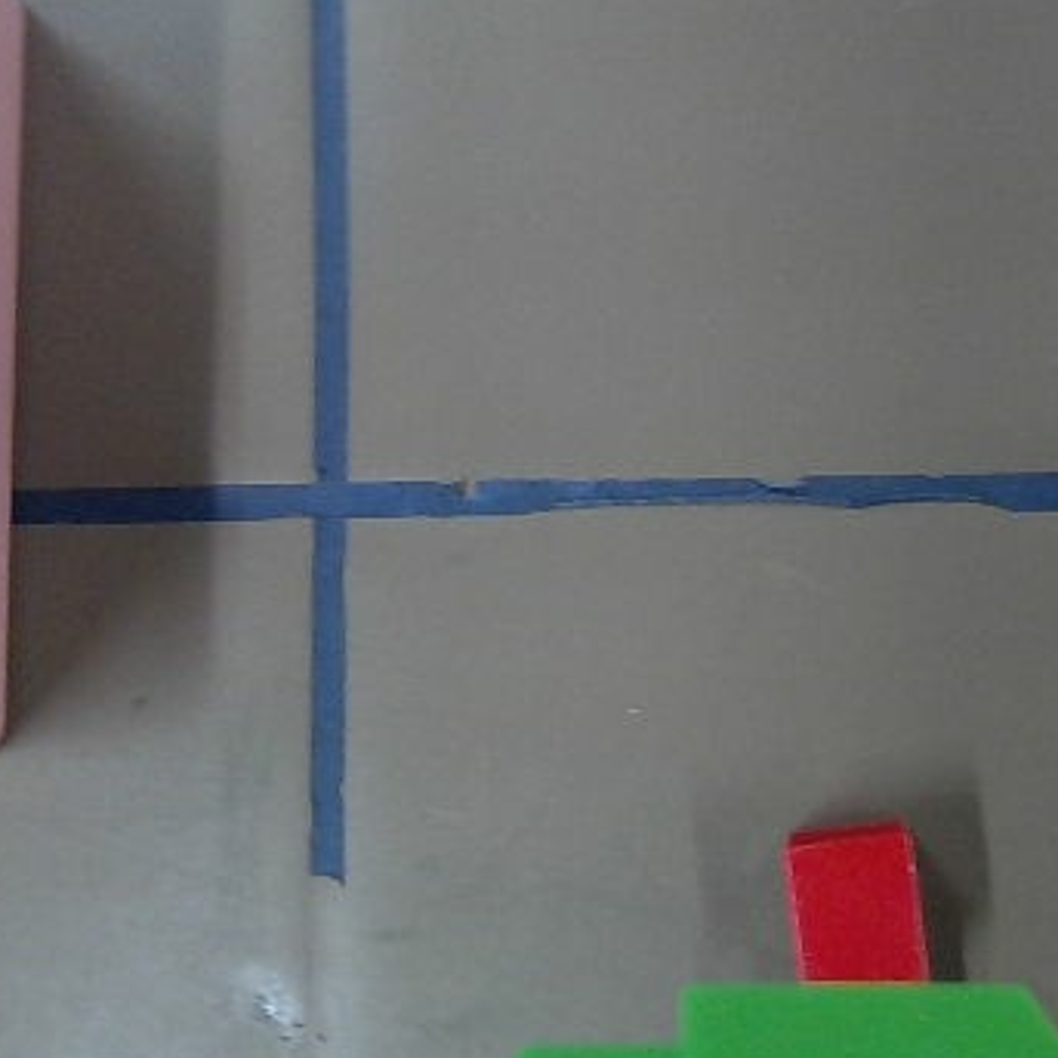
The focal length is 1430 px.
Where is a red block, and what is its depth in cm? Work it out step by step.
Position in the image: (849, 877)
Edge pixels: (794, 914), (919, 898)
Apparent span = √((919 − 794)² + (914 − 898)²) = 126 px
Actual span ≈ 3.0 cm
Depth = focal length × actual span ÷ apparent span = 1430 × 3.0 ÷ 126 = 34.0 cm
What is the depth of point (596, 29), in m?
0.39
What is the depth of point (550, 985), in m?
0.39
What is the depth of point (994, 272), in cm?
37.3
